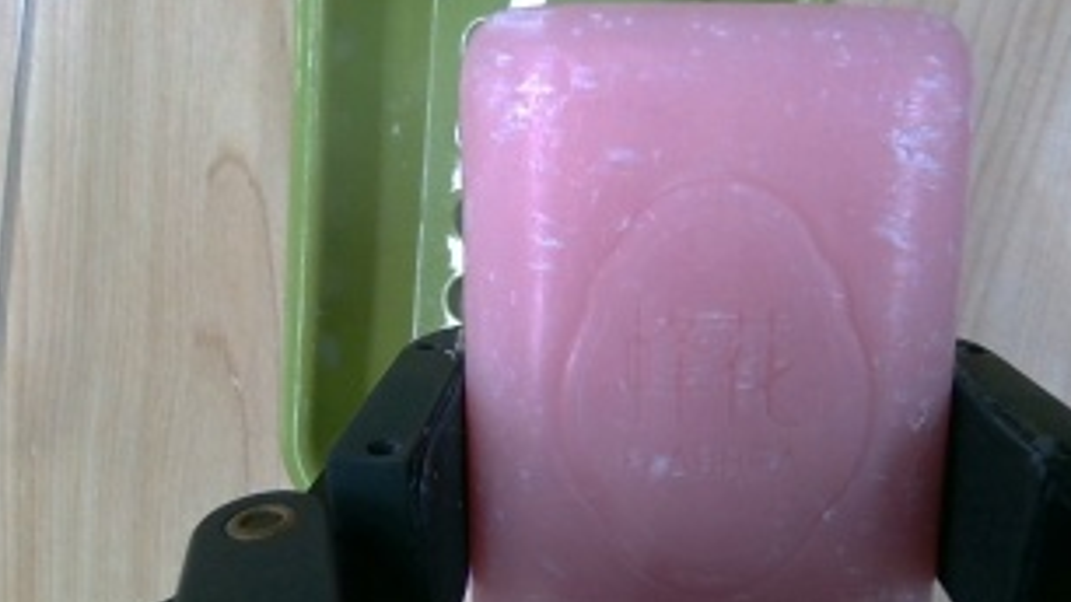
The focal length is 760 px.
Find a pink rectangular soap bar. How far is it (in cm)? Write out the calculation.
Location: (719, 148)
Endpoints: (467, 357), (950, 357)
Size in pixels = 950 - 467 = 483 px
True size ≈ 4.6 cm
Distance = focal length * true size / size in pixels = 760 * 4.6 / 483 = 7.2 cm
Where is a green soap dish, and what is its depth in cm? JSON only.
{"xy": [393, 5], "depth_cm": 14.9}
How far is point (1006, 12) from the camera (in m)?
0.156
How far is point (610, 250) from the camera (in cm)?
6.8
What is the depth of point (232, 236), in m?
0.180
